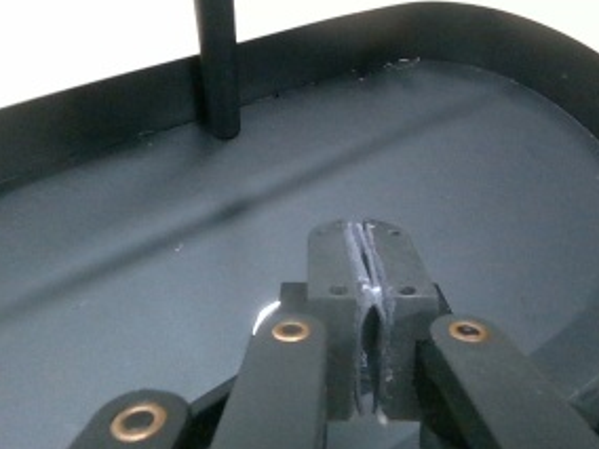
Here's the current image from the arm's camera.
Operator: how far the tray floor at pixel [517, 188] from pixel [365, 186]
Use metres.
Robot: Approximately 0.062 m.
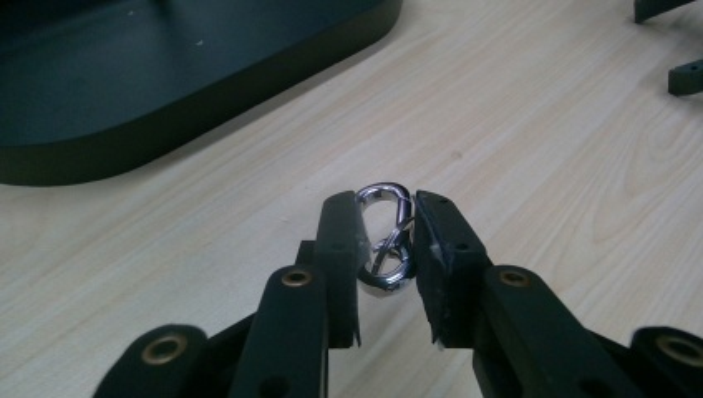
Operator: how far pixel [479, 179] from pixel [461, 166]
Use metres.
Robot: Approximately 0.012 m.
